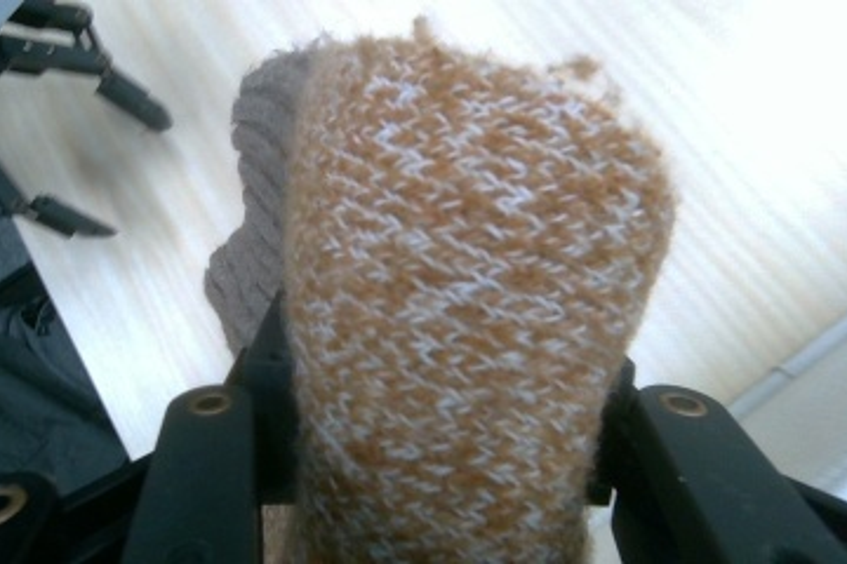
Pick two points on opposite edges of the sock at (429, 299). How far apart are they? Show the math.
Physical size ≈ 5.0 cm
Opposite edges: (285, 299), (645, 299)
Apparent size = 645 - 285 = 360 px
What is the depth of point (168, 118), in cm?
30.1
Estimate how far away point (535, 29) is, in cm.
31.1
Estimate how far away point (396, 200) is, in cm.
6.5
